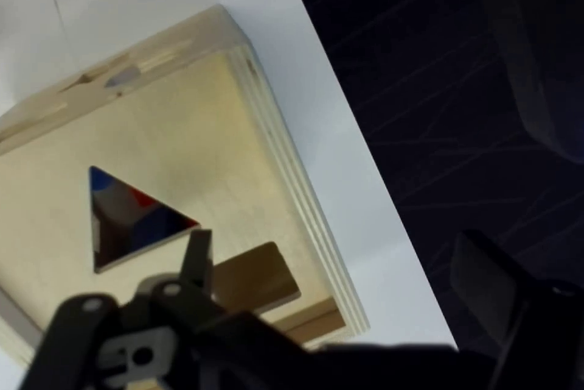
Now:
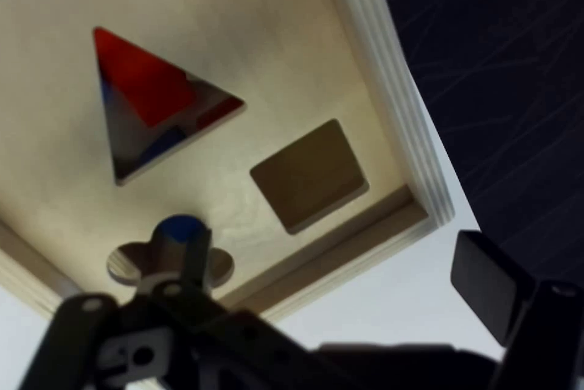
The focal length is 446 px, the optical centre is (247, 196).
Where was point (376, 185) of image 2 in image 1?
[307, 294]
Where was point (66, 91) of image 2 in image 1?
[63, 205]
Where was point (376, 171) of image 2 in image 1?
[306, 284]
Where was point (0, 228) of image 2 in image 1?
[0, 295]
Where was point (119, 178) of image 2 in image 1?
[97, 268]
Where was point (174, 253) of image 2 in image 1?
hidden
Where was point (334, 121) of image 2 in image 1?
[272, 243]
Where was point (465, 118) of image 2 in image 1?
[478, 198]
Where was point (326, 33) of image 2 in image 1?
[264, 182]
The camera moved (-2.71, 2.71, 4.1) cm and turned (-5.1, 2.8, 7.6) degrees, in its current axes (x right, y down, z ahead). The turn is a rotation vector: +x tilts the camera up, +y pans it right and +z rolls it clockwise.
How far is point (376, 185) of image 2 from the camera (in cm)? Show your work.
Same point in image 1: (307, 294)
Lens distortion: small
Corrected for the turn = (307, 294) rotated by (5.1, -2.8, -7.6) degrees = (294, 246)
Shift in x = 294 - 376 = -82 px
Pixels from centre = 294 - 247 = 47 px
Depth = (focal length * move right - pixels from centre * move ahead) / shift = (446 * (-2.71) - 47 * 4.1) / (-82) = (-1208.66 - 192.7) / (-82) = -1401.36 / (-82) = 17.1 cm
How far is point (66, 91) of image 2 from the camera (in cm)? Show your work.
Same point in image 1: (63, 205)
Lens distortion: small
Corrected for the turn = (63, 205) rotated by (5.1, -2.8, -7.6) degrees = (37, 191)
Shift in y = 191 - 91 = 100 px
Pixels from centre = 191 - 196 = -5 px
Depth = (focal length * move down - pixels from centre * move ahead) / shift = (446 * 2.71 - (-5) * 4.1) / 100 = (1208.66 - (-20.5)) / 100 = 1229.16 / 100 = 12.3 cm
